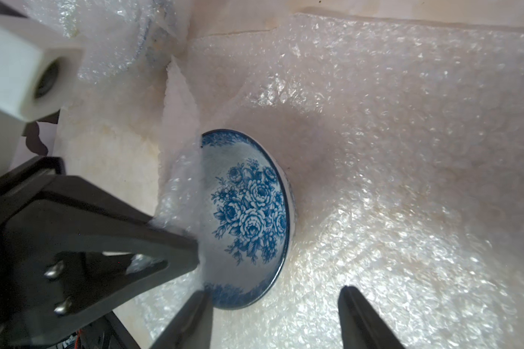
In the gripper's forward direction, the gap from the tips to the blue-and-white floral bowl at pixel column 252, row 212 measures 0.097 meters.
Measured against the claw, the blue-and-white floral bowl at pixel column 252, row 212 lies left.
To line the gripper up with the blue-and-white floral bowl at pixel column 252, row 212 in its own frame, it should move 0.021 meters left and 0.031 meters down.
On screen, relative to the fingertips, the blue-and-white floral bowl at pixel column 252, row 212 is higher.
